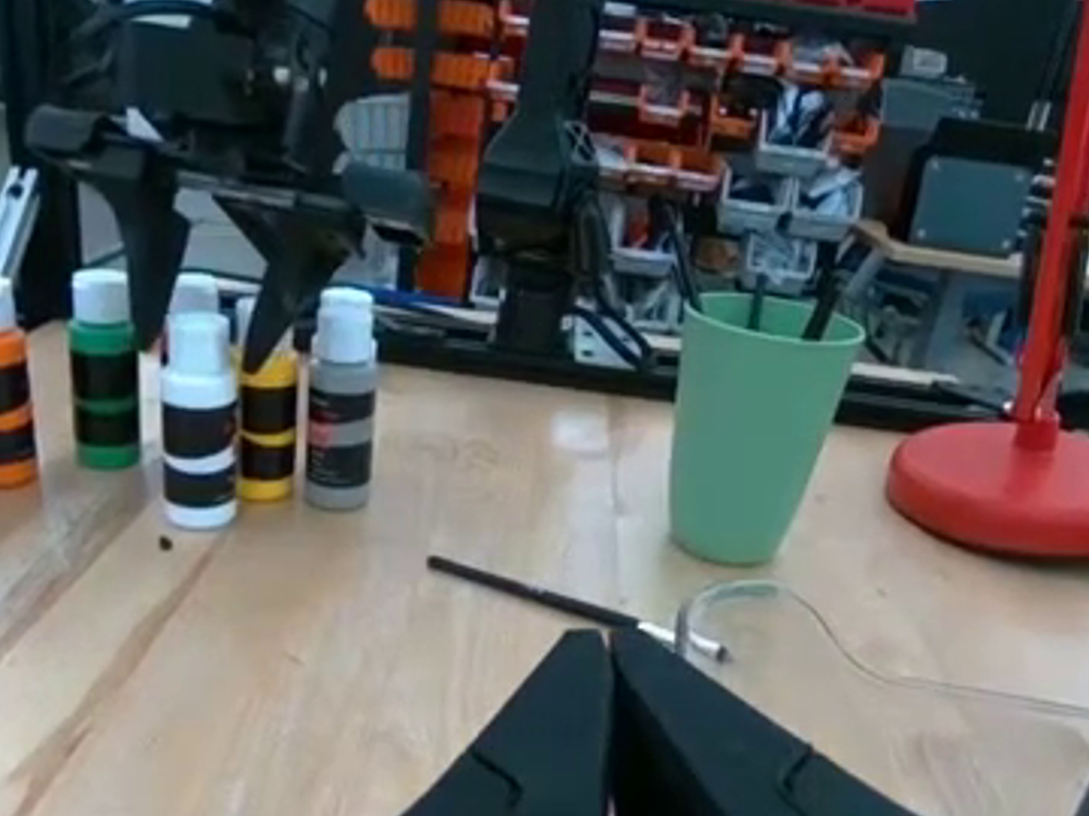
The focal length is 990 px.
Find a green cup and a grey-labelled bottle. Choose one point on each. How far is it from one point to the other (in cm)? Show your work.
Green cup: pixel (760, 376), depth ≈ 45.0 cm
Grey-labelled bottle: pixel (343, 373), depth ≈ 48.0 cm
Gap in the image plane ≈ 19.6 cm
Depth gap = 48.0 − 45.0 = 3.0 cm
Total distance = √(gap in the image plane² + depth gap²) = √(19.6² + 3.0²) = 19.8 cm
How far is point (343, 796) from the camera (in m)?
0.324
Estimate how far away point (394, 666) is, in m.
0.392
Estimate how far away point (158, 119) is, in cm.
41.1
